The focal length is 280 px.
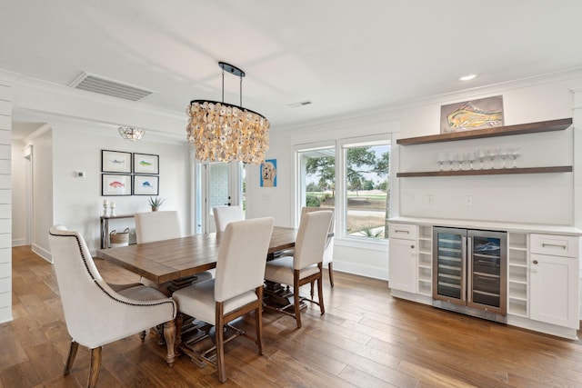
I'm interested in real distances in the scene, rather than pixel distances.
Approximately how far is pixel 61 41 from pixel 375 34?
2403 mm

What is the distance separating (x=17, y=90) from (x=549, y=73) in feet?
17.5

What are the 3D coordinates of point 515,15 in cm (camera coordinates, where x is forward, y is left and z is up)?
(185, -148, 118)

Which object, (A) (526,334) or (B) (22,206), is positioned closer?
(A) (526,334)

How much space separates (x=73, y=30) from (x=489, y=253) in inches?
159

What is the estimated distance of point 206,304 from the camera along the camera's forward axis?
76.7 inches

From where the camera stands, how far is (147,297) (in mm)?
2029

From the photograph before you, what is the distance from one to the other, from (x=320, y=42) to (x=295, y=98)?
1.34 metres

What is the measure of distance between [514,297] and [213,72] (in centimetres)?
361

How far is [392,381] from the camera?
6.14 ft

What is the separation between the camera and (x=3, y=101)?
2703 millimetres

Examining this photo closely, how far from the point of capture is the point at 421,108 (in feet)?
11.8

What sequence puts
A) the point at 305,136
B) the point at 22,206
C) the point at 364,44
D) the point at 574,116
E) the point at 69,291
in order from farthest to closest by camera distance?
the point at 22,206, the point at 305,136, the point at 574,116, the point at 364,44, the point at 69,291

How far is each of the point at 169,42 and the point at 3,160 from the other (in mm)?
2113

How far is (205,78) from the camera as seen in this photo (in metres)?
2.87

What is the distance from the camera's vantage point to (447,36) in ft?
6.91

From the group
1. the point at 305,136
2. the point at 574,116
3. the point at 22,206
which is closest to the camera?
the point at 574,116

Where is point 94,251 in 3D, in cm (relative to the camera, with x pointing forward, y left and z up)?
(522, 367, -107)

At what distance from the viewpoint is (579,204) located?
8.84 ft

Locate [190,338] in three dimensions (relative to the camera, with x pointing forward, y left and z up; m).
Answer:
(2.35, 0.84, -1.21)

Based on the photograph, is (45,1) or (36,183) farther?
(36,183)

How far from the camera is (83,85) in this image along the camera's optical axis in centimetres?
300
